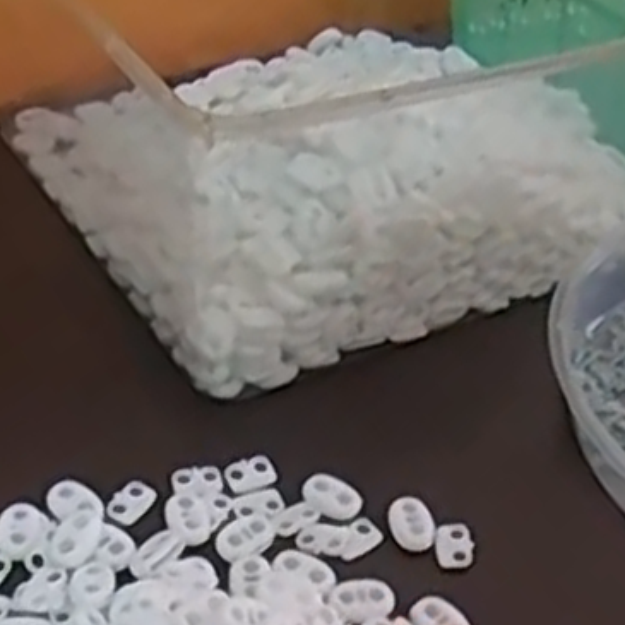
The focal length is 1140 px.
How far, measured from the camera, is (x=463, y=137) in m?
0.494

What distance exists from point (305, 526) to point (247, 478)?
3.1 centimetres

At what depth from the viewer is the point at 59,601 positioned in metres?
0.376

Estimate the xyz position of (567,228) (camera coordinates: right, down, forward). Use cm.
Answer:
(11.5, -3.8, 51.3)

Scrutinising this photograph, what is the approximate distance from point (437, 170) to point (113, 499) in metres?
0.189

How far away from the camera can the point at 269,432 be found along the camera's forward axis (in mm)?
453

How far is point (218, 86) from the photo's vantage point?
64.8cm

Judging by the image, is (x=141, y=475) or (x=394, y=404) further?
(x=394, y=404)

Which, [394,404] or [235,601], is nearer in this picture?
[235,601]

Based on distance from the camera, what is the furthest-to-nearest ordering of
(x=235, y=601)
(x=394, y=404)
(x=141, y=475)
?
(x=394, y=404) > (x=141, y=475) > (x=235, y=601)

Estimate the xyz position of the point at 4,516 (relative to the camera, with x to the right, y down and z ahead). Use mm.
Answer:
(-109, 72, 404)

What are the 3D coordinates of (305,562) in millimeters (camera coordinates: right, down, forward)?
(-2, 87, 400)

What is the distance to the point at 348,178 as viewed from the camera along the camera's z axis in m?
0.471

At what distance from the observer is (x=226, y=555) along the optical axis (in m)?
0.401

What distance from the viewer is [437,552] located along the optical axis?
1.363ft

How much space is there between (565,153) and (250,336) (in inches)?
7.11

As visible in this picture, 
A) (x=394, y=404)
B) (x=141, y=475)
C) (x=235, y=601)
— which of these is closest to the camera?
(x=235, y=601)

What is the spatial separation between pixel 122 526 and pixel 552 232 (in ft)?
0.756

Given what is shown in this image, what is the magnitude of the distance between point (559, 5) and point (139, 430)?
363 mm

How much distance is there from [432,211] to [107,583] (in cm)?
19.1

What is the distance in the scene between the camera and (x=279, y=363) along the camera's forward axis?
472 mm

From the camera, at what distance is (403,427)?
0.465m

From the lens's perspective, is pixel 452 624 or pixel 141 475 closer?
pixel 452 624
